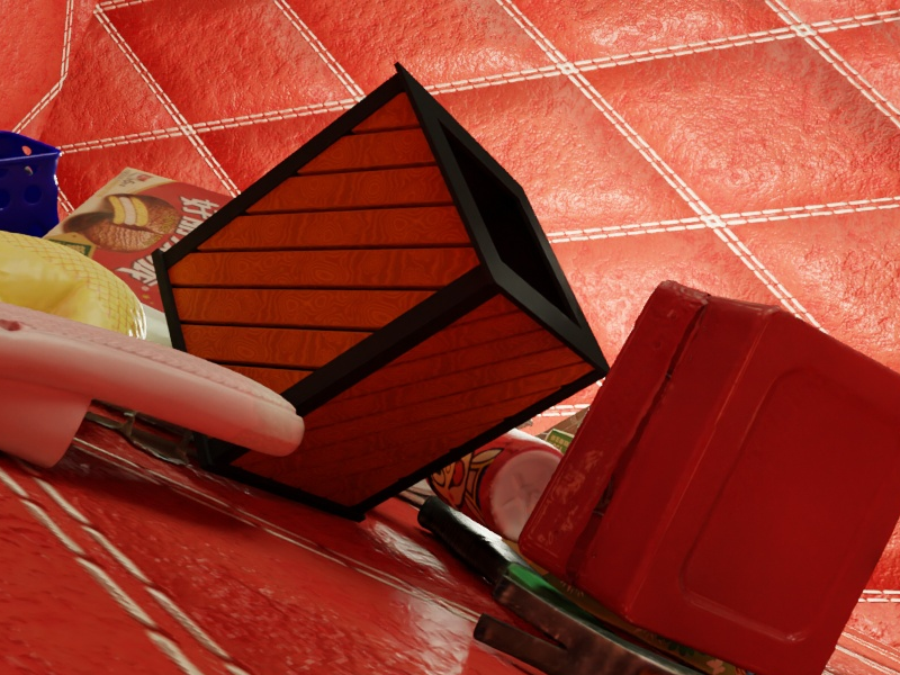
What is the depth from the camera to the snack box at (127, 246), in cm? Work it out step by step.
Opposite edges: (217, 192), (146, 304)
Real size parallel to the image plane ≈ 9.9 cm
Size in the image = √((217 - 146)² + (304 - 192)²) = 133 px
Focal length ≈ 1030 px
Distance = focal length · real size / size in the image = 1030 · 9.9 / 133 = 76.7 cm
